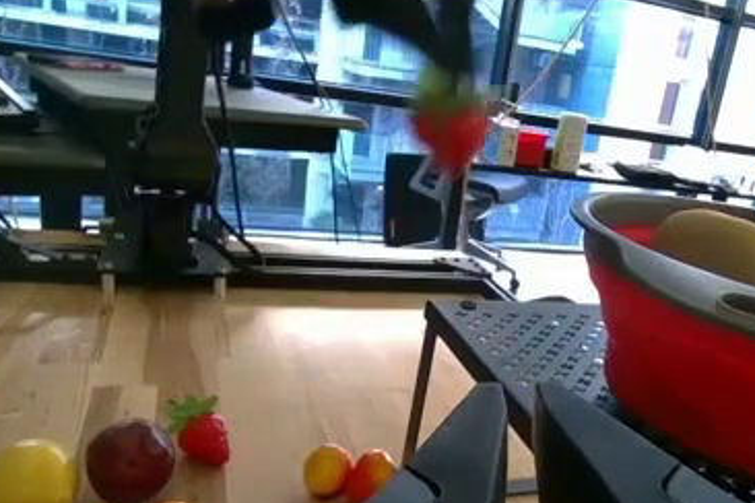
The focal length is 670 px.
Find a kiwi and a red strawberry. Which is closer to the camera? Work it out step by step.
Kiwi: at (720, 242), depth ≈ 29.5 cm
Red strawberry: at (197, 425), depth ≈ 42.6 cm
Depths: 29.5 < 42.6
Answer: kiwi
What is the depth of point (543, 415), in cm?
9.4
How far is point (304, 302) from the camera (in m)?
0.729
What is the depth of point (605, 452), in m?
0.079
